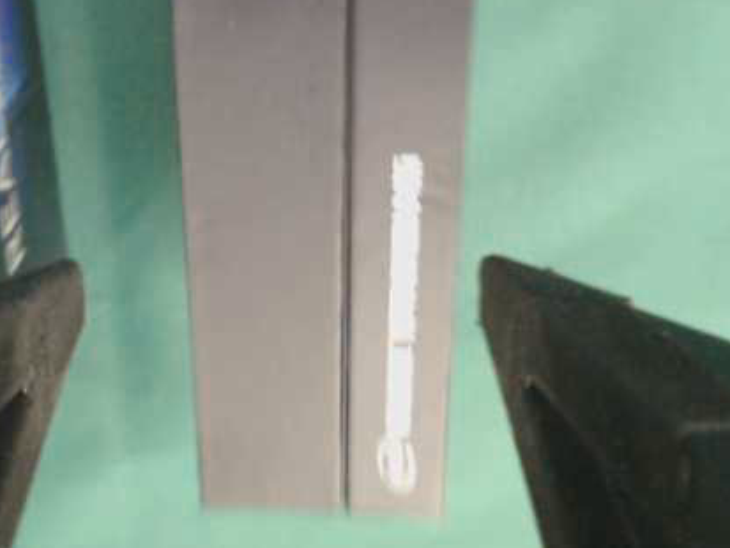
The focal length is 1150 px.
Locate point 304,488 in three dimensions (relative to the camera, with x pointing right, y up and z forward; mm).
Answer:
(-13, -46, 245)

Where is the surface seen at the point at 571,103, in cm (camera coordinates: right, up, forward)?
(5.3, 4.4, 30.0)

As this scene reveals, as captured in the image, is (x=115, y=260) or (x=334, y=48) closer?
(x=334, y=48)

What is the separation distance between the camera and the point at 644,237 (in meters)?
0.318

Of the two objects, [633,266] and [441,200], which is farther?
[633,266]

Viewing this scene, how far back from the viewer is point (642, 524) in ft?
0.370

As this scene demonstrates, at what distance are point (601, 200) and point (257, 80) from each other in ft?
0.452

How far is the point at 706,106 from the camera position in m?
0.300

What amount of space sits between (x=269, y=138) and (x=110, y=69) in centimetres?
10.1

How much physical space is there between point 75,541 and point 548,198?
0.185m

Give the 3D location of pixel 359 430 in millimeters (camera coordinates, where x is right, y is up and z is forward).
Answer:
(-1, -32, 237)

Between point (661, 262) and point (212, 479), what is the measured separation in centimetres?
14.4

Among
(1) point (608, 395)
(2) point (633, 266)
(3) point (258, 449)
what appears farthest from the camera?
(2) point (633, 266)

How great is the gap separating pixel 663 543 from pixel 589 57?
0.681 ft

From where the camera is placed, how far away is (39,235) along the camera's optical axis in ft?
0.937

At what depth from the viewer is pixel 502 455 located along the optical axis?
35.1cm

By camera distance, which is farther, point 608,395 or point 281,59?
point 281,59

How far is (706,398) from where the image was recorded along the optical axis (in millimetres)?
103

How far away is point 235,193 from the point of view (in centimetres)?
21.3

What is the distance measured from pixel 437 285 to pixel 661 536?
4.73 inches

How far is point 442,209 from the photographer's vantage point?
0.704ft

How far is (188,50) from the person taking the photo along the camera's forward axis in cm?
20.1

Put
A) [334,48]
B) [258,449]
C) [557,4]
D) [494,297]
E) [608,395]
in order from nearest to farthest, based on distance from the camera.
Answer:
[608,395], [494,297], [334,48], [258,449], [557,4]
